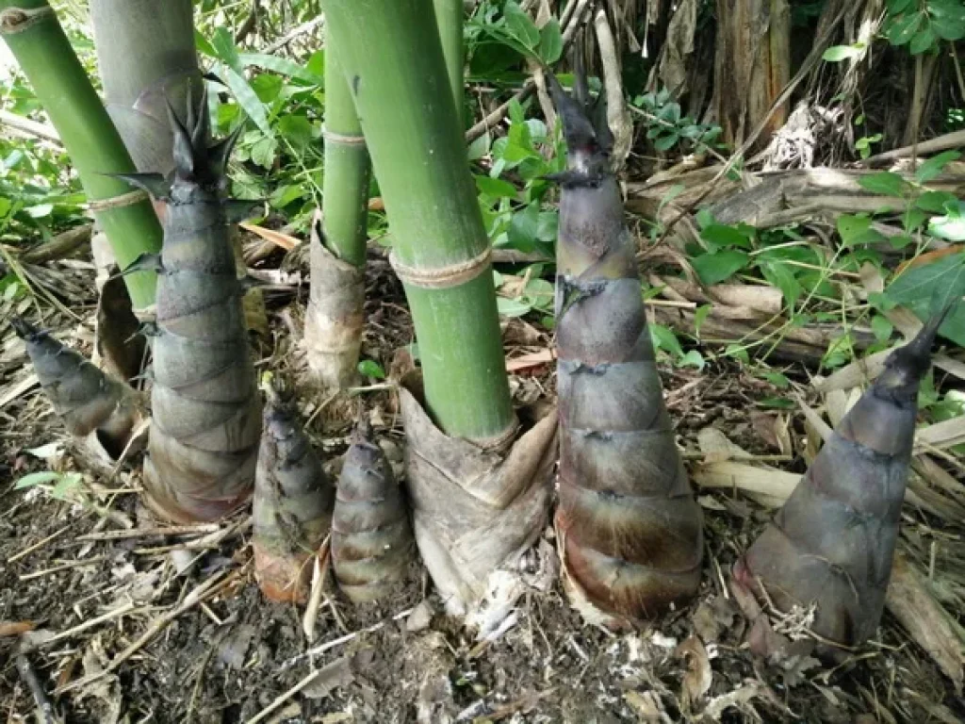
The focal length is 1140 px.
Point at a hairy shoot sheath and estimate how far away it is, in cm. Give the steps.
Location: (613, 406)
Endpoints: (579, 86), (637, 615)
Span in pixels = √((637 - 579)² + (615 - 86)²) = 532 px
Physical span ≈ 41.9 cm
Depth = focal length · physical span / span in pixels = 1140 · 41.9 / 532 = 89.8 cm
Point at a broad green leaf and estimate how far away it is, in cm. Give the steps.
Location: (247, 99)
Endpoints: (223, 66), (271, 134)
Span in pixels = √((271 - 223)² + (134 - 66)²) = 83 px
Physical span ≈ 11.3 cm
Depth = focal length · physical span / span in pixels = 1140 · 11.3 / 83 = 155.2 cm
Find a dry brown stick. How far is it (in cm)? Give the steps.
Location: (153, 631)
Endpoints: (54, 692), (236, 570)
Span in pixels = √((236 - 54)² + (692 - 570)²) = 219 px
Physical span ≈ 20.0 cm
Depth = focal length · physical span / span in pixels = 1140 · 20.0 / 219 = 104.1 cm
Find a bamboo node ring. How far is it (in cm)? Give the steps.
Location: (442, 271)
Endpoints: (397, 275), (488, 268)
Span in pixels = √((488 - 397)² + (275 - 268)²) = 91 px
Physical span ≈ 7.2 cm
Depth = focal length · physical span / span in pixels = 1140 · 7.2 / 91 = 90.2 cm
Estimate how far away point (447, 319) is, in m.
0.911
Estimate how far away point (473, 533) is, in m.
0.988
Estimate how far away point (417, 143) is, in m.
0.826
